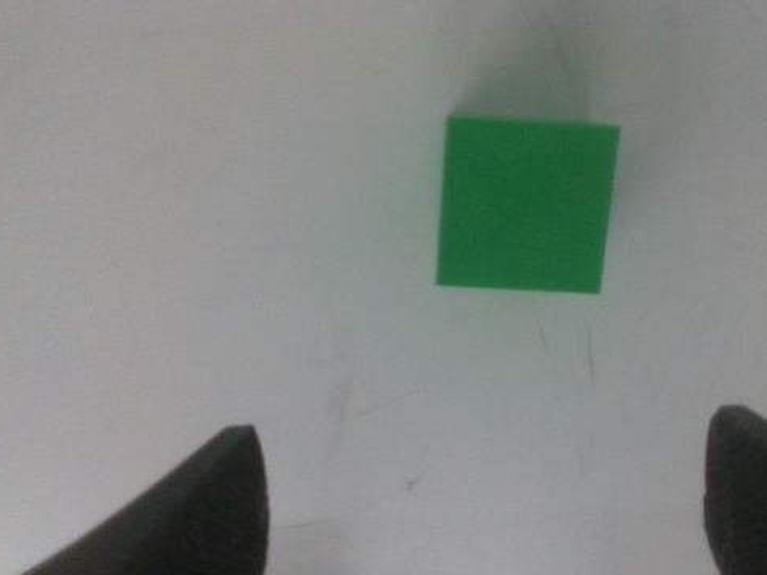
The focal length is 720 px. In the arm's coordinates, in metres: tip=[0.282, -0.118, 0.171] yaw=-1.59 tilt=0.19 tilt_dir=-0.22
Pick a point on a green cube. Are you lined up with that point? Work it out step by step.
Green cube: at (528, 205)
Spot straight below the gripper: (468, 295)
Gap right in the image ≈ 0.017 m
Gap up in the image ≈ 0.034 m
Image right, in the arm's axes = (cos(yaw), sin(yaw)) = (cos(-1.59), sin(-1.59)) = (-0.019, -1.000)
Image up, in the arm's axes = (-sin(yaw), cos(yaw)) = (1.000, -0.019)
Move = gap right × image right + gap up × image up = 0.017 × (-0.019, -1.000) + 0.034 × (1.000, -0.019) = (0.034, -0.018) m
Target = tip + move = (0.282, -0.118) + (0.034, -0.018) = (0.316, -0.136) m
Distance to move = √(0.034² + (-0.018)²) = 0.038 m
Lined up (within 0.02 m)? 0.038 ≥ 0.02, so no
